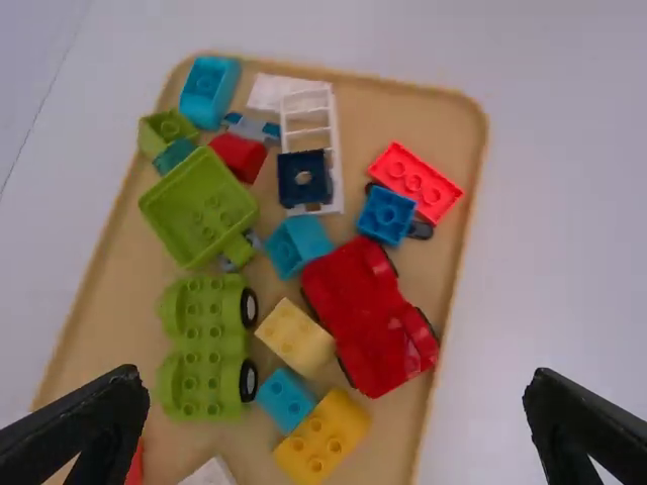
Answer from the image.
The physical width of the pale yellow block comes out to 0.032 meters.
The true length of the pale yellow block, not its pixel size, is 0.052 meters.
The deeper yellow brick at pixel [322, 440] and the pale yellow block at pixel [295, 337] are 0.064 meters apart.
